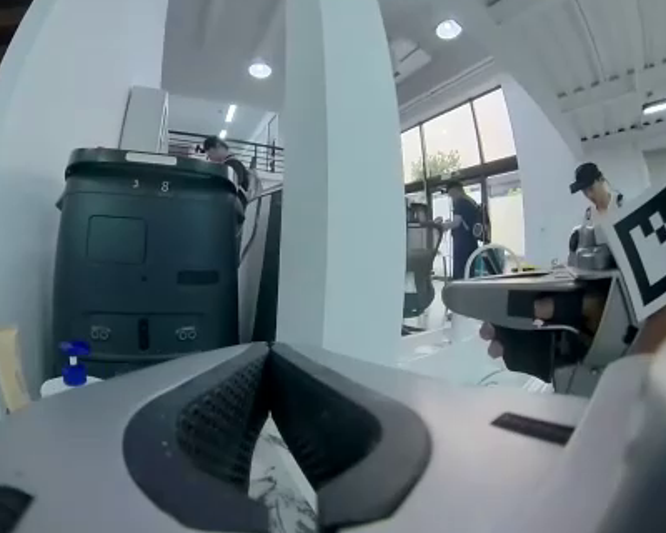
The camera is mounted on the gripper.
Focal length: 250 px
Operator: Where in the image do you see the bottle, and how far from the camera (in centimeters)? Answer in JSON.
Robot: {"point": [70, 367], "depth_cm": 20}
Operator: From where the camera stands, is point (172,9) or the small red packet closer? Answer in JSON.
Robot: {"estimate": null}
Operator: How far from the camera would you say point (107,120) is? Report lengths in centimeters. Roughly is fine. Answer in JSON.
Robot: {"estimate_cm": 86}
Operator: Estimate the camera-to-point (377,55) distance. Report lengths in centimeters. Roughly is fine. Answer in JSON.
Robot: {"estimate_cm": 51}
